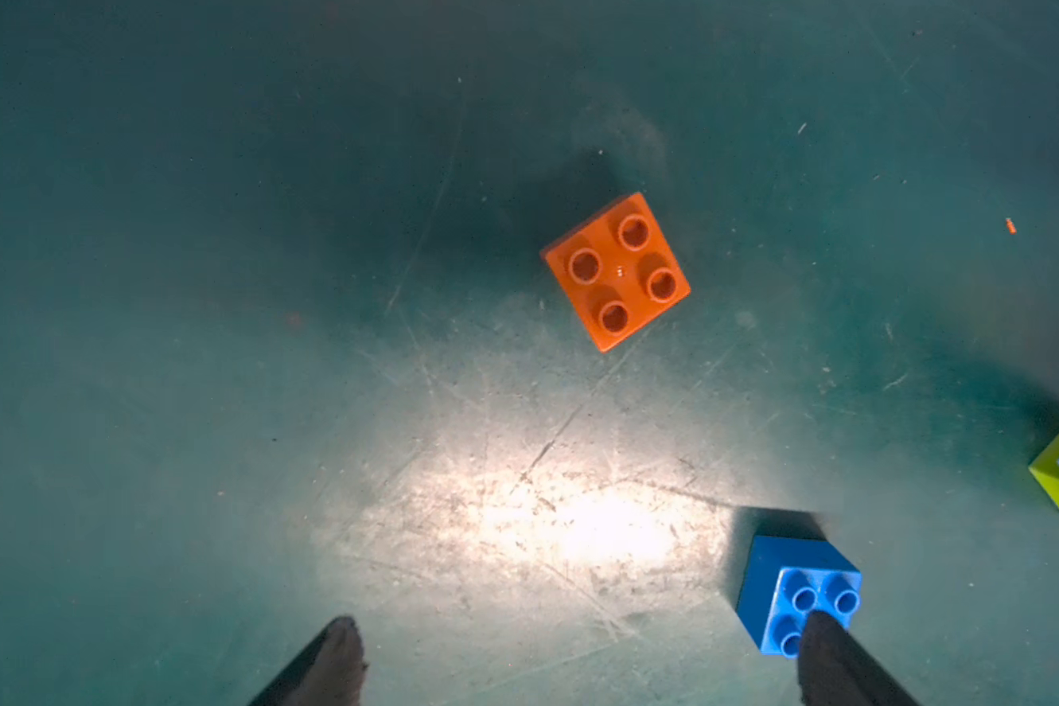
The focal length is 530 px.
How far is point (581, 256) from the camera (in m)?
0.148
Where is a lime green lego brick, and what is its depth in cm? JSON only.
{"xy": [1047, 473], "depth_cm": 20.2}
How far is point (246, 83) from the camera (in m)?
0.144
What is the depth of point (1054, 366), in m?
0.203
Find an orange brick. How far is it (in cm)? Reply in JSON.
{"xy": [613, 261], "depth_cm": 15.0}
